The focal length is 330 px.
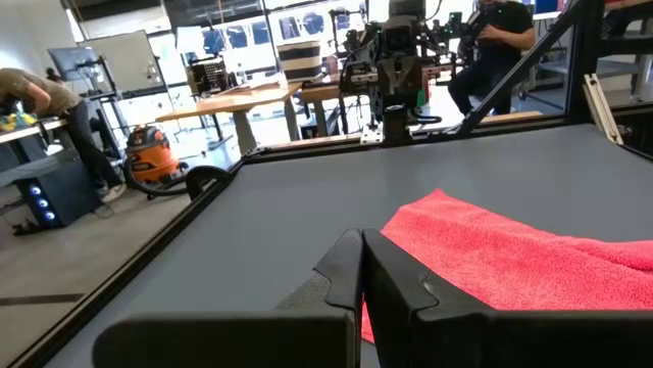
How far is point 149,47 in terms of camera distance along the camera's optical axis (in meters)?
3.414

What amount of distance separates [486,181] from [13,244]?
3.586 meters

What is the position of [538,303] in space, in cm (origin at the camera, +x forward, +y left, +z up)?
(28.1, -18.0, -9.9)

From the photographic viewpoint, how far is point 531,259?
1.086 feet

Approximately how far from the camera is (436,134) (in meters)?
0.727

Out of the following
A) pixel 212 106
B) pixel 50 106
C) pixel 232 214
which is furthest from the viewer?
pixel 50 106

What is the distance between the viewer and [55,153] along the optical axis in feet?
10.194

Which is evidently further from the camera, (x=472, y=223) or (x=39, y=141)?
(x=39, y=141)

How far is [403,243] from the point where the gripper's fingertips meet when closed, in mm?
302

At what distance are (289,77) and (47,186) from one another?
2.307 m

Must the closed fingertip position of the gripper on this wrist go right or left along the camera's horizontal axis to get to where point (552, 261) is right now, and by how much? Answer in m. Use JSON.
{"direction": "right", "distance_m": 0.210}

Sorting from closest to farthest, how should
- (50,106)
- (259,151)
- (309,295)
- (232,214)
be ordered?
(309,295) → (232,214) → (259,151) → (50,106)

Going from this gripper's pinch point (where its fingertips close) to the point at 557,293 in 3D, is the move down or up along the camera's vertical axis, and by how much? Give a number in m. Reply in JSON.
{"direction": "down", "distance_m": 0.075}

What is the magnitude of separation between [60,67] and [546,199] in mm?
4219

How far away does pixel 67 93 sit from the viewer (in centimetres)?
286.2

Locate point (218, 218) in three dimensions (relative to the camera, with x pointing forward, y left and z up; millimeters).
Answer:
(557, 186, -52)

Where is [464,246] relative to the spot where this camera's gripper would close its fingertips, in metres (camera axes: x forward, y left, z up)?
(0.261, -0.142, -0.047)

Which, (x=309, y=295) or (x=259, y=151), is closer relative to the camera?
(x=309, y=295)

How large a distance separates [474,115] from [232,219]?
542 millimetres

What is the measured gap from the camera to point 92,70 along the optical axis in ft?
11.071

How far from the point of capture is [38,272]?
2185 millimetres

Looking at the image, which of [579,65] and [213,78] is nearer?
[579,65]

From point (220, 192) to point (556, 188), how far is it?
57.7 cm

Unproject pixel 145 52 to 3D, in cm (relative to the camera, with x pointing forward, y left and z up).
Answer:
(343.4, 193.1, 141.3)

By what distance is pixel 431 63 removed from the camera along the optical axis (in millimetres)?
573

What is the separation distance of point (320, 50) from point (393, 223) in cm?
172.9

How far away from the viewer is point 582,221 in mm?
384
